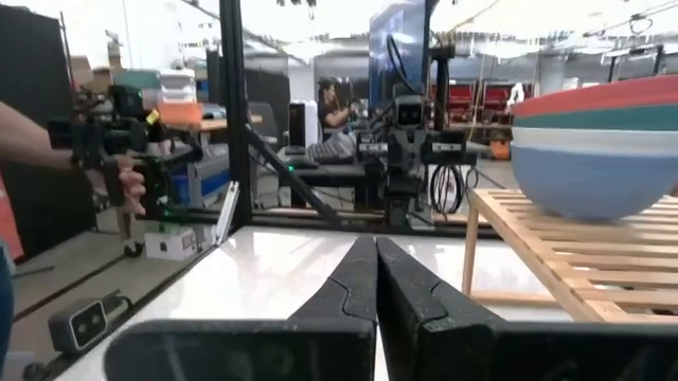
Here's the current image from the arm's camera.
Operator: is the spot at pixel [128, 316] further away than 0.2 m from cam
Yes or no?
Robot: Yes.
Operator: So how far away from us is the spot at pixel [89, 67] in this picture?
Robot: 2.33 m.
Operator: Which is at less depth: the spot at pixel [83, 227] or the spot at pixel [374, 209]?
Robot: The spot at pixel [374, 209].
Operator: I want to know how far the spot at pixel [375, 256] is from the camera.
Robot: 0.09 m.
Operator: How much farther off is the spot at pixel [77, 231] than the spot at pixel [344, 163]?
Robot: 1.03 m.
